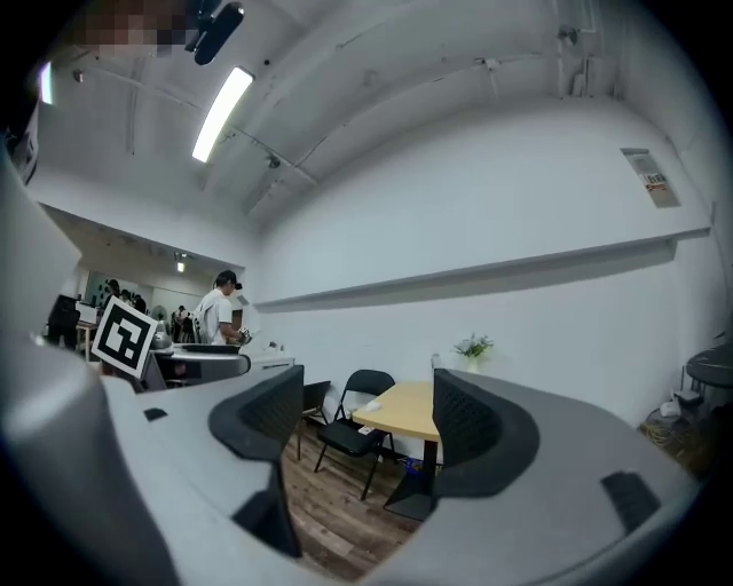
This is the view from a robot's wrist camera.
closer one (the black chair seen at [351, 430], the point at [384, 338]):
black chair seen at [351, 430]
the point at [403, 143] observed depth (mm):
1441
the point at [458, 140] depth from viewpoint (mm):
1106
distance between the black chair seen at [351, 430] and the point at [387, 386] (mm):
401
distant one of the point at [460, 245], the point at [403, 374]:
point at [403, 374]
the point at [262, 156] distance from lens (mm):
1805
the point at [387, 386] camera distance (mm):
1144
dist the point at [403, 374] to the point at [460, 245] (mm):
985
